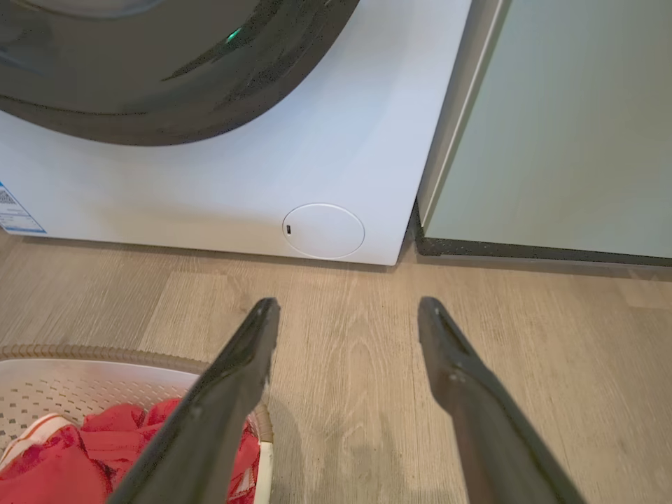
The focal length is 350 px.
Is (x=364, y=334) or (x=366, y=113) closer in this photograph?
(x=366, y=113)

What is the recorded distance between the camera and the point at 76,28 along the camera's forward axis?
0.918ft

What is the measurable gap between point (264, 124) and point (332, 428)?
352mm

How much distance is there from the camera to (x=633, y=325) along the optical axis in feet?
1.715

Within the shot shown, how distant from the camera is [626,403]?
0.443 metres

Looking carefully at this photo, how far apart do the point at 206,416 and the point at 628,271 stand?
30.06 inches

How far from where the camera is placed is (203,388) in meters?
0.076

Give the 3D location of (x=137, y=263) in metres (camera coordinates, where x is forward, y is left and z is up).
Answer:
(0.539, 0.310, -0.018)

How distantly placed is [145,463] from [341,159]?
0.348 meters

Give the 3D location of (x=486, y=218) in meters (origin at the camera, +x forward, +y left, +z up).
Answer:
(0.461, -0.203, 0.045)

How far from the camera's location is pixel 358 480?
37.8 cm

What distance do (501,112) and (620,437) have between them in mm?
432

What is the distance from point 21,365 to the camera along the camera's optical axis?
29.4cm

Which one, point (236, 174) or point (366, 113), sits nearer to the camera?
point (366, 113)

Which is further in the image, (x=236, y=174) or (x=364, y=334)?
(x=364, y=334)

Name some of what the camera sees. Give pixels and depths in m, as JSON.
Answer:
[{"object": "basket", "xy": [3, 393], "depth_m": 0.302}]

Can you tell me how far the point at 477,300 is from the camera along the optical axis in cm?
53.4

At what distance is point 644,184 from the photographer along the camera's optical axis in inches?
15.97
